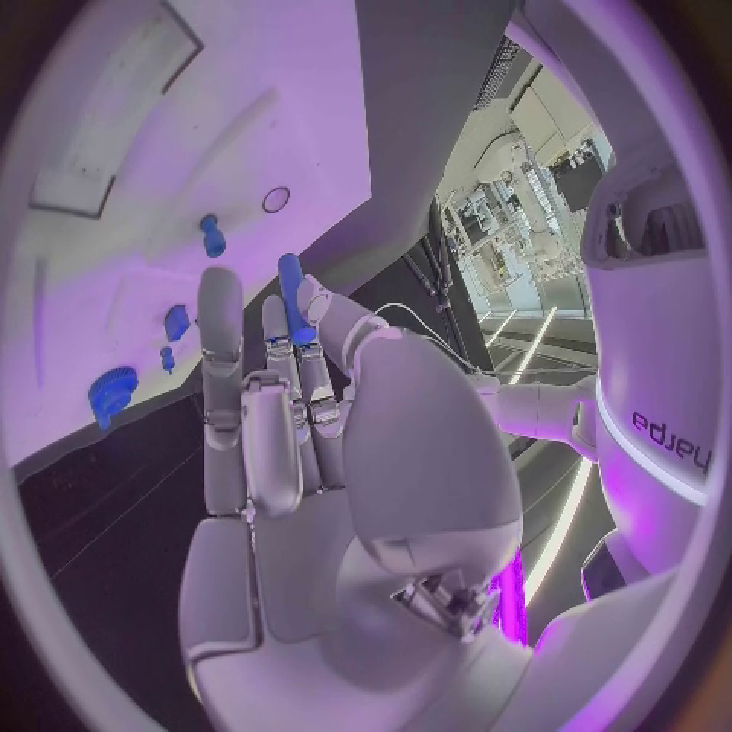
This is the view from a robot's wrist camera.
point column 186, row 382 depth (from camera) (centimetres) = 30.8
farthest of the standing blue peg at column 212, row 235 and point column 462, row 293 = point column 462, row 293
